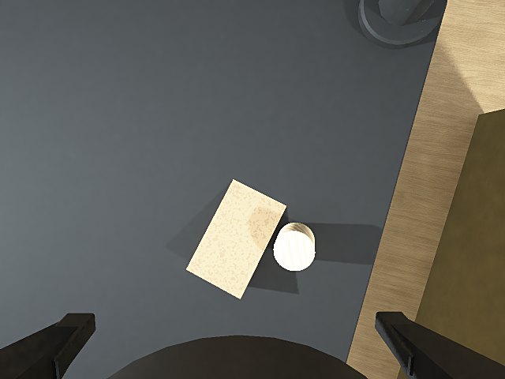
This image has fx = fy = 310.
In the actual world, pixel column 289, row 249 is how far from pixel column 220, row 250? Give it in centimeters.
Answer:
9.4
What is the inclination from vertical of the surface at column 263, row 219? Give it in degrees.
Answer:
73
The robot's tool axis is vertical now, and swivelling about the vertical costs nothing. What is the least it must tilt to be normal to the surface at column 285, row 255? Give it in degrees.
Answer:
0
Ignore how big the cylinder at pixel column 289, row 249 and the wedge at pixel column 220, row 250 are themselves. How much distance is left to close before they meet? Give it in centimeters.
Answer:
0.7
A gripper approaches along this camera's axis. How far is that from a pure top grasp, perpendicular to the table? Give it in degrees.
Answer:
13
